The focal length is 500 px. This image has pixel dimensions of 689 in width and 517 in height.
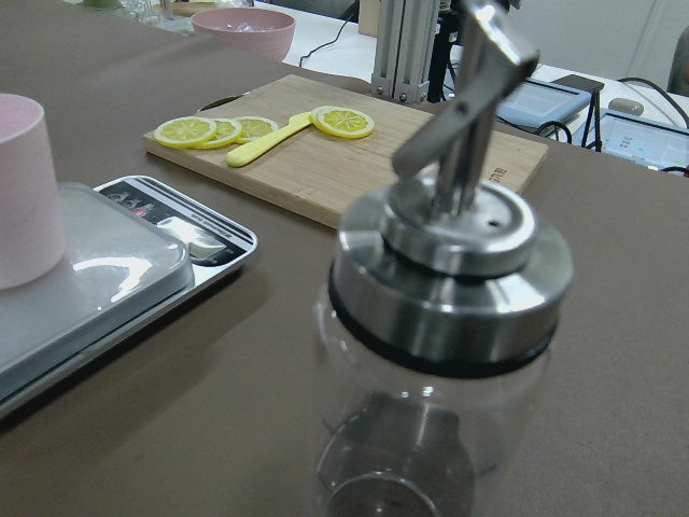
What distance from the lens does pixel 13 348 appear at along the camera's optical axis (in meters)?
0.236

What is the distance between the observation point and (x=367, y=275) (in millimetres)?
98

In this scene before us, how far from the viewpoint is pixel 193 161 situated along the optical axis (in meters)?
0.448

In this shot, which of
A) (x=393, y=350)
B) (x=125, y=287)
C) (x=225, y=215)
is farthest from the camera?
(x=225, y=215)

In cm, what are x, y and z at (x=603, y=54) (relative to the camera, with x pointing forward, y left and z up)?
(211.1, -109.5, 86.1)

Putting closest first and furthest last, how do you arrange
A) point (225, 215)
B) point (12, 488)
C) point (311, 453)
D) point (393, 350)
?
point (393, 350), point (311, 453), point (12, 488), point (225, 215)

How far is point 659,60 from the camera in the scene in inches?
78.90

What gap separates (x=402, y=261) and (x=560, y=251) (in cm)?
3.5

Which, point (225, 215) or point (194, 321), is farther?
point (225, 215)

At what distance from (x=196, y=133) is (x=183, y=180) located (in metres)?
0.051

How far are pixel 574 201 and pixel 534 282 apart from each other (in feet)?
1.315

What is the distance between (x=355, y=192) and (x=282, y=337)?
0.158 m

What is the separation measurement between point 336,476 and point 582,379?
21.2 cm

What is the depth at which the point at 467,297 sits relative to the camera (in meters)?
0.092

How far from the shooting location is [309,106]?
1.810 ft

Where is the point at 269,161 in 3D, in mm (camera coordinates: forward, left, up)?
(445, 68, 86)

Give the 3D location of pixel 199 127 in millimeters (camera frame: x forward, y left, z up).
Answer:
(471, 138, 122)

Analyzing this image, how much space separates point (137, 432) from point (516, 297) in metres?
0.220

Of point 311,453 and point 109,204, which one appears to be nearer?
point 311,453

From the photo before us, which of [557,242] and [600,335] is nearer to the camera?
[557,242]

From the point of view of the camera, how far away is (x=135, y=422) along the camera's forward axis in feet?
0.823

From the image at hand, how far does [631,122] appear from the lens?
82.2 cm

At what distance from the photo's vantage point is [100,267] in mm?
286
